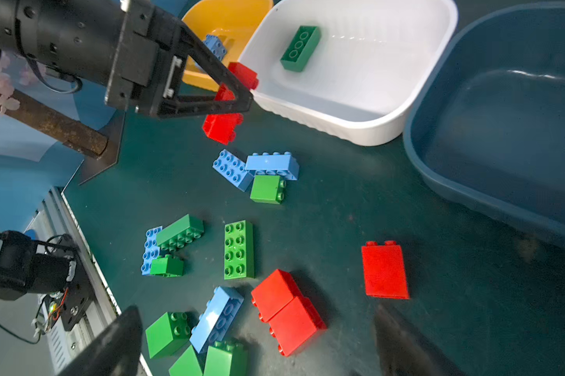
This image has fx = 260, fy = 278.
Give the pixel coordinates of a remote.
Remote not found
